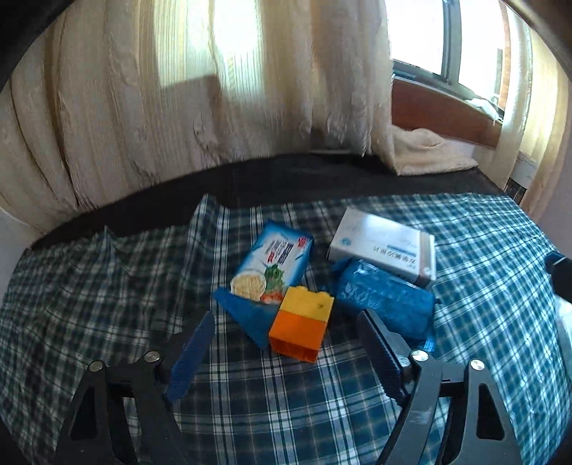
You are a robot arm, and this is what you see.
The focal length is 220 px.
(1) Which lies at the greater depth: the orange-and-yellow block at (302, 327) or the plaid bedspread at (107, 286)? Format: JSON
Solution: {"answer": "plaid bedspread"}
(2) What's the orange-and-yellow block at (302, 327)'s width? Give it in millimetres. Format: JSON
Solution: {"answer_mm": 33}
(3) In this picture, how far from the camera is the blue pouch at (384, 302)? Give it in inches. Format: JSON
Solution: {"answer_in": 6}
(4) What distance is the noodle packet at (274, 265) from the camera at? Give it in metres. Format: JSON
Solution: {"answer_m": 0.18}
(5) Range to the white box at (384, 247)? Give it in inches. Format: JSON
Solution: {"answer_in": 7}
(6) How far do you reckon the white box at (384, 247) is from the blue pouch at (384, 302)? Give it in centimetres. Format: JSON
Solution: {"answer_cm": 6}
